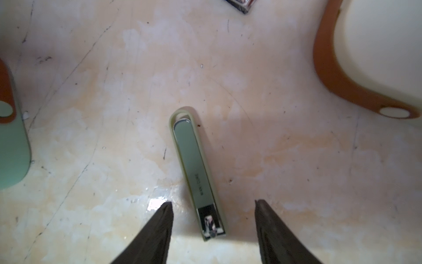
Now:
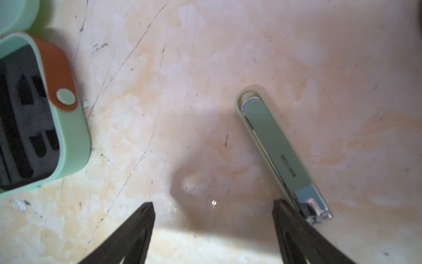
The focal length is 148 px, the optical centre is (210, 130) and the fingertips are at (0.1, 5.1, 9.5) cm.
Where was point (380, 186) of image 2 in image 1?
[288, 194]
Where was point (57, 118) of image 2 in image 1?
out of view
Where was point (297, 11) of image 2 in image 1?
[224, 44]
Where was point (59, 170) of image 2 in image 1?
out of view
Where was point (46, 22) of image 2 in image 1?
out of view
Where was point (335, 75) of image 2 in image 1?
[254, 100]
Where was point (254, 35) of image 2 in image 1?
[188, 62]
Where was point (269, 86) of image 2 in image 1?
[201, 107]
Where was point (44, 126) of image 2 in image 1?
out of view
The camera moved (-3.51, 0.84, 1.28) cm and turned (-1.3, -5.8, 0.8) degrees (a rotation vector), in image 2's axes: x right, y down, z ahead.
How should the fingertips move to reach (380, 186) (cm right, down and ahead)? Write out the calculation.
Match in image 1: (288, 194)
Lens distortion: small
With the camera's turn undone = (288, 194) rotated by (1.3, 5.8, -0.8) degrees = (308, 193)
Shift in x = 308 - 380 = -72 px
Pixels from centre = 308 - 210 = 98 px
Depth = (focal length * move right - pixels from centre * move ahead) / shift = (148 * (-3.51) - 98 * 1.28) / (-72) = (-519.48 - 125.44) / (-72) = -644.92 / (-72) = 9.0 cm
Right of the camera ≈ 10.4 cm
Down from the camera ≈ 3.2 cm
Offset = (right, down, depth) - fingertips = (10.4, 3.2, 9.0) - (0.1, 5.1, 9.5) = (10.3, -1.9, -0.5) cm
If I closed now, would that point be between the fingertips? no
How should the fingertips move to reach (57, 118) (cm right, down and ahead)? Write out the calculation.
Match in image 1: out of view, so can't triangulate
Estimated depth ≈ 10.6 cm
Right of the camera = (x - centre x) * depth / focal length = (57 - 210) * 10.6 / 148 = -11.0 cm
Down from the camera = (y - centre y) * depth / focal length = (118 - 130) * 10.6 / 148 = -0.9 cm
Offset = (right, down, depth) - fingertips = (-11.0, -0.9, 10.6) - (0.1, 5.1, 9.5) = (-11.1, -6.0, 1.1) cm
If I closed now, would that point be between the fingertips? no
